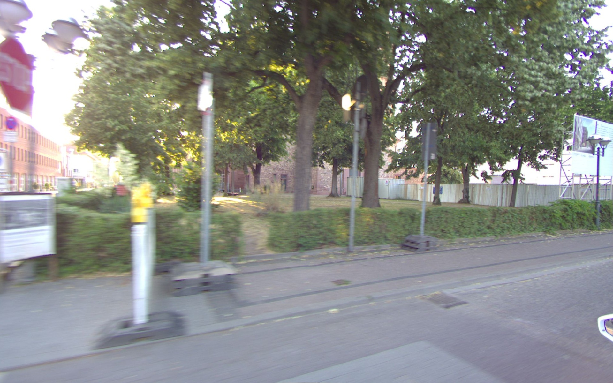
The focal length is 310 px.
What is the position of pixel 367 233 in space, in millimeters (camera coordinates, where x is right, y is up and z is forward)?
(1434, -941, 7757)

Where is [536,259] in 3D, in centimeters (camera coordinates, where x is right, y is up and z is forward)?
(500, -138, 692)

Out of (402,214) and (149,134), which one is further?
(149,134)

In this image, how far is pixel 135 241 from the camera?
533 cm

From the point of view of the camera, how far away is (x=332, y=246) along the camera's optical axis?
7.03 meters

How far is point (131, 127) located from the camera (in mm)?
16875

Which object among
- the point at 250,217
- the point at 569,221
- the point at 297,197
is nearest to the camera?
the point at 297,197

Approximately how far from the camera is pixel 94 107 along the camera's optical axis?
16471 mm

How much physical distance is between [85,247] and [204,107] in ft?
9.60

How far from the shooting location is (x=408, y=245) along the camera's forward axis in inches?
303

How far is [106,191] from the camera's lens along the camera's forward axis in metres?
6.52

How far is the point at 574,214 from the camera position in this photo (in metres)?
12.7

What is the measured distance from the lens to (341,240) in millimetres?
7382

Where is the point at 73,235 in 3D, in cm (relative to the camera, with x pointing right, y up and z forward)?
(-375, -64, 500)

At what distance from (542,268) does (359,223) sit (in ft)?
12.8

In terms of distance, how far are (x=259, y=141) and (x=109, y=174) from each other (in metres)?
31.3

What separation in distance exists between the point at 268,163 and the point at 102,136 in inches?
1165

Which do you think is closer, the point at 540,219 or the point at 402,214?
the point at 402,214

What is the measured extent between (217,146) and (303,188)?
23.1 meters

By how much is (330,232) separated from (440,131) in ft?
60.6

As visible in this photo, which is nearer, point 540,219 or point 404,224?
point 404,224

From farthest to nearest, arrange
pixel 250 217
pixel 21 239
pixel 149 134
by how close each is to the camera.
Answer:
pixel 149 134 → pixel 250 217 → pixel 21 239

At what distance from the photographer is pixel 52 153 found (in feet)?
190
